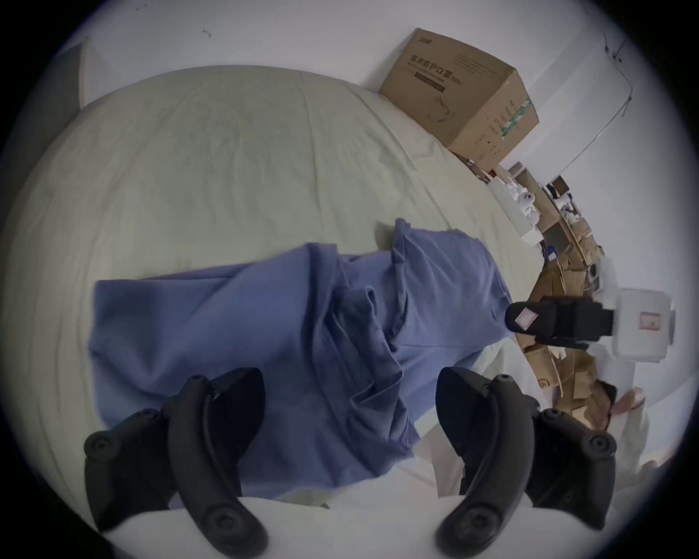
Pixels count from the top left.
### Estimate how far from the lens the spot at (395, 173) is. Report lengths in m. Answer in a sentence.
The camera sees the spot at (395, 173) at a depth of 0.326 m.

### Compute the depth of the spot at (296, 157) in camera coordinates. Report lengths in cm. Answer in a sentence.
The distance from the camera to the spot at (296, 157) is 24.2 cm.

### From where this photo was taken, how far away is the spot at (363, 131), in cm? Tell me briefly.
The depth of the spot at (363, 131) is 37.0 cm.

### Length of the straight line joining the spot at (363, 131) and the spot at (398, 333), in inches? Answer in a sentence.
The direct distance between the spot at (363, 131) and the spot at (398, 333) works out to 16.4 in.

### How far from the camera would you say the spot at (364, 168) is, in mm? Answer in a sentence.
The estimated depth of the spot at (364, 168) from the camera is 293 mm.

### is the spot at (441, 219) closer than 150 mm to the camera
no

